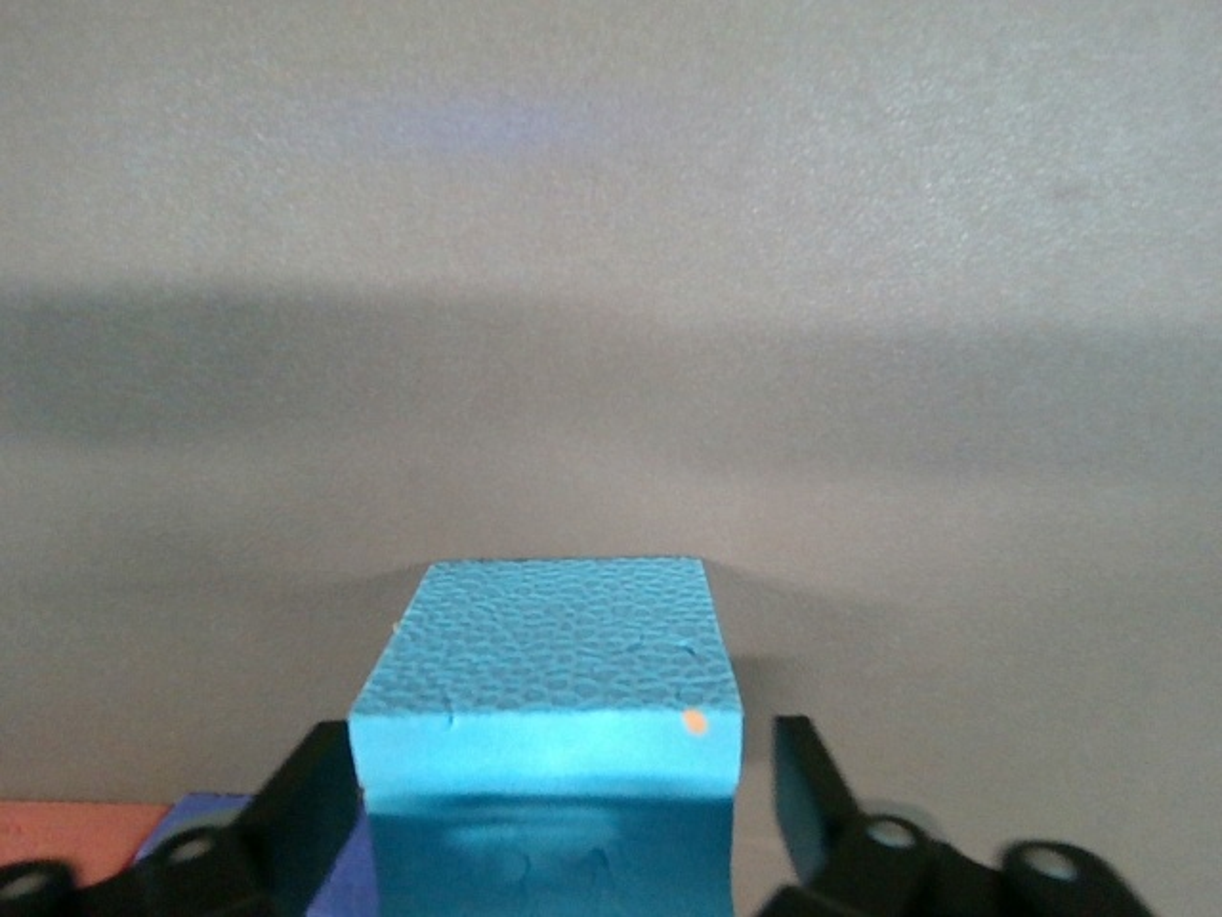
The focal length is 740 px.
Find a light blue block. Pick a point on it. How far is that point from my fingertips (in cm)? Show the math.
Where the fingertips would meet: pixel (567, 730), depth ≈ 16.4 cm
Light blue block: pixel (545, 721), depth ≈ 10.8 cm
Forward = object depth - fingertip depth = 10.8 - 16.4 = -5.6 cm
Right of the fingertips ≈ 0.0 cm
Down from the fingertips ≈ -2.2 cm
Distance = √(forward² + right² + down²) = √((-5.6)² + 0.0² + (-2.2)²) = 6.0 cm
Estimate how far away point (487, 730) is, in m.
0.109
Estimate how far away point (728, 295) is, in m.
0.149
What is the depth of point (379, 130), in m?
0.141
